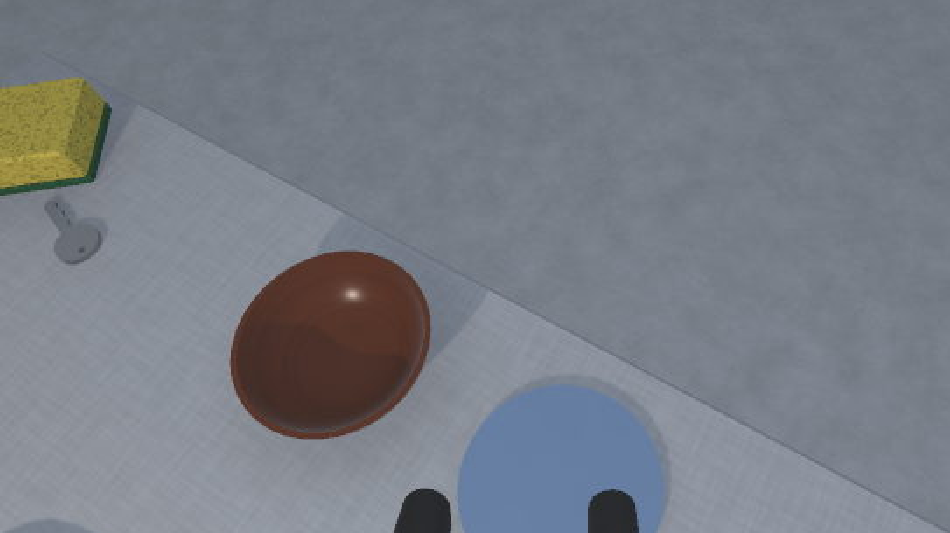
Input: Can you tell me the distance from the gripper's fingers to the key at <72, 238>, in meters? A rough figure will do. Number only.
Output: 0.38
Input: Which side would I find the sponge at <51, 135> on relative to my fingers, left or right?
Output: left
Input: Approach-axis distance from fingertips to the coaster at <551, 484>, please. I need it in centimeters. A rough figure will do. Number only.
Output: 14
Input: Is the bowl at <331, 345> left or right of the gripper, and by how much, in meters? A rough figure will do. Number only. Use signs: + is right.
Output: -0.11
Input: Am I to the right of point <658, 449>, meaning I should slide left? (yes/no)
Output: no
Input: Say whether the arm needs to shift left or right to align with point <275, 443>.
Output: left
